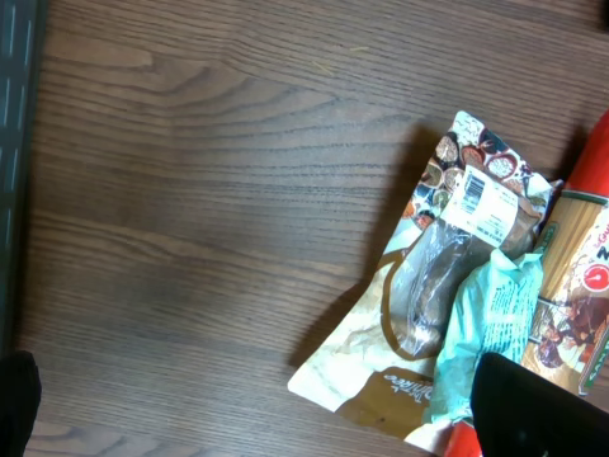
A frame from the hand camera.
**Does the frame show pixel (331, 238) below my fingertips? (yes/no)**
No.

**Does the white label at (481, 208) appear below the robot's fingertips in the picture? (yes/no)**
No.

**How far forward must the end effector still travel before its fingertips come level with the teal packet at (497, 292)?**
Still 14.8 cm.

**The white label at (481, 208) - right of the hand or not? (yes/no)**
yes

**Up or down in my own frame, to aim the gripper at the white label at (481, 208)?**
It's down.

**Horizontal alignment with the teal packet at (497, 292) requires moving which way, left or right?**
Looks like right.

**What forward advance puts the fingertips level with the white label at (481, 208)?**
About 17.7 cm.

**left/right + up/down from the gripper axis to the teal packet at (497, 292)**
It's 15.9 cm to the right and 7.9 cm down in the gripper's frame.

